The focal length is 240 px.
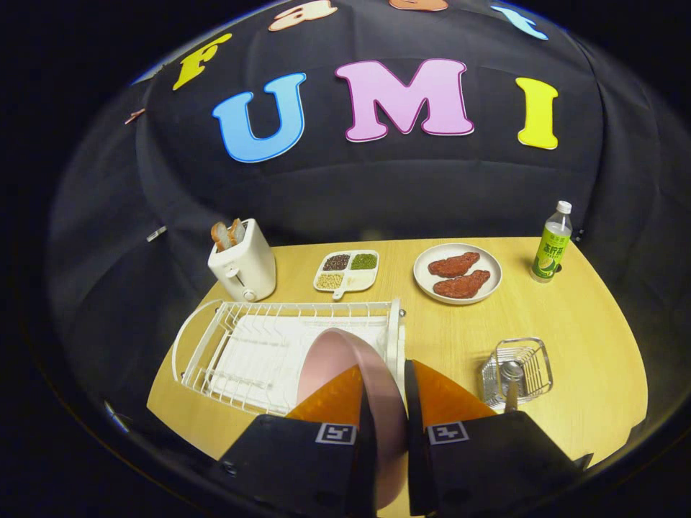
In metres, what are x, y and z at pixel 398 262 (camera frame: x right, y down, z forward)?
(0.129, 0.011, 0.566)

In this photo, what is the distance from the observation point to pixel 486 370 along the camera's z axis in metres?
0.269

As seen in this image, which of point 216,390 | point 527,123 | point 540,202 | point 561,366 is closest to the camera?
point 561,366

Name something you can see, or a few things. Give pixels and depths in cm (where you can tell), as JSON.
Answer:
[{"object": "white coated-wire dish rack", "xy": [250, 345]}, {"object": "table", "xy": [574, 345], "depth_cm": 24.4}, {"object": "pink plate", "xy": [332, 356]}, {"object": "basket", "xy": [520, 367], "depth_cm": 25.3}, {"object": "white toaster", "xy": [243, 267], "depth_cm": 48.8}, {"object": "green-labelled bottle", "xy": [553, 243], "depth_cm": 32.8}]

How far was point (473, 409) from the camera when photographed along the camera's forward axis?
0.068 meters

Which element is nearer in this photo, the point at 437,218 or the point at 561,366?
the point at 561,366

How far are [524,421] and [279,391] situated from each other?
15.75 inches

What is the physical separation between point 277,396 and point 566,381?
0.500 metres

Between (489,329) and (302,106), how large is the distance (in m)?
0.725

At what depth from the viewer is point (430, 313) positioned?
1.378ft

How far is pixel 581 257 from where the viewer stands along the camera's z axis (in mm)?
396

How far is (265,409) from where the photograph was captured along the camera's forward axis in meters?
0.314

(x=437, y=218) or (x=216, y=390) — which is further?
(x=437, y=218)

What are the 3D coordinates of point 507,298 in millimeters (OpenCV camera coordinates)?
(326, 91, 391)

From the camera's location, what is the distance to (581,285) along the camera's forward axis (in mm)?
336

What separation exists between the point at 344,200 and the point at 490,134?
1.504 ft

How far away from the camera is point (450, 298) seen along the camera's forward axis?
0.419 meters

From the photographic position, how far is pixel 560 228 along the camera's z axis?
0.307 m
